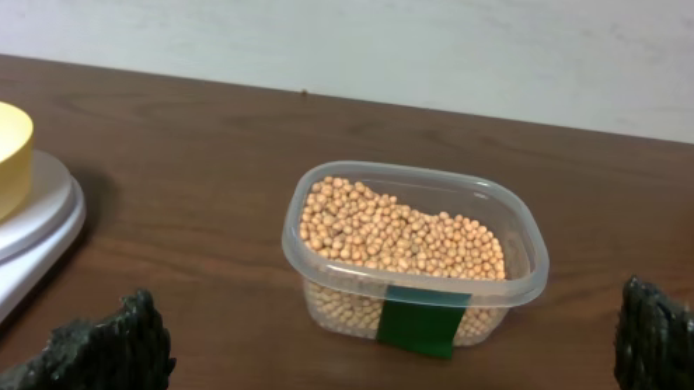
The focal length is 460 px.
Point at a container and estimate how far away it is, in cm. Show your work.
Location: (345, 288)
Opposite edges: (281, 241), (547, 268)
Apparent span = sqrt((547 - 281)**2 + (268 - 241)**2) = 267 px
Real span ~ 15.0 cm
Depth = focal length * real span / apparent span = 460 * 15.0 / 267 = 25.8 cm
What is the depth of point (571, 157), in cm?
55.6
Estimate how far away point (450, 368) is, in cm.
27.7
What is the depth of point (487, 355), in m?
0.289
